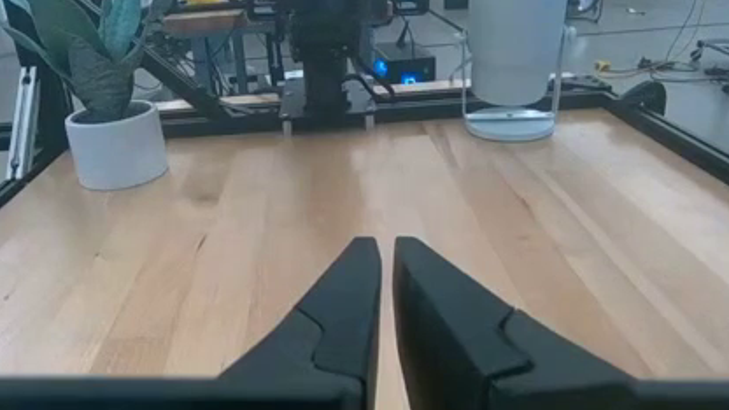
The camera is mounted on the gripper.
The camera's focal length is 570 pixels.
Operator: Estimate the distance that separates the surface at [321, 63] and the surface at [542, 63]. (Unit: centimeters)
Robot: roughly 26.5 cm
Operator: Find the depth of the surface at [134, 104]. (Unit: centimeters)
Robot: roughly 61.3 cm
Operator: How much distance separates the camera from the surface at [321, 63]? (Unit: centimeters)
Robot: roughly 71.7 cm
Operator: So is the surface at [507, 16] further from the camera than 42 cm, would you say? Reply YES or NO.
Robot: YES
